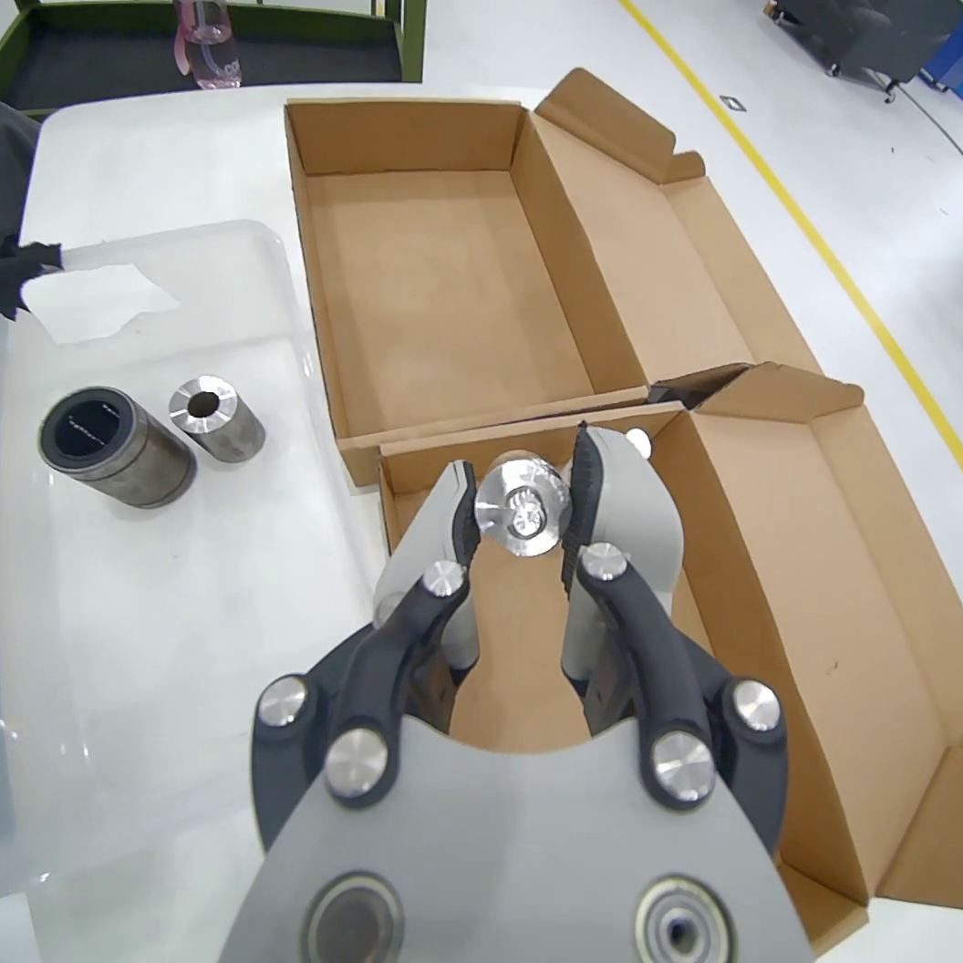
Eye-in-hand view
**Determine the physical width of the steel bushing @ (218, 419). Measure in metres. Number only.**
0.037

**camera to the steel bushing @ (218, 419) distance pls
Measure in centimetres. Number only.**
25.9

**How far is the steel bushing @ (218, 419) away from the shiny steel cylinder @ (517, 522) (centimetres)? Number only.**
24.2

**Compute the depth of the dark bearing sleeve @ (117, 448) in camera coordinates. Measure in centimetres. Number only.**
22.1

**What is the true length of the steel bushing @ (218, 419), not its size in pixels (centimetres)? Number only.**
6.2

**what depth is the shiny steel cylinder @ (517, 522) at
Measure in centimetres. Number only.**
11.5

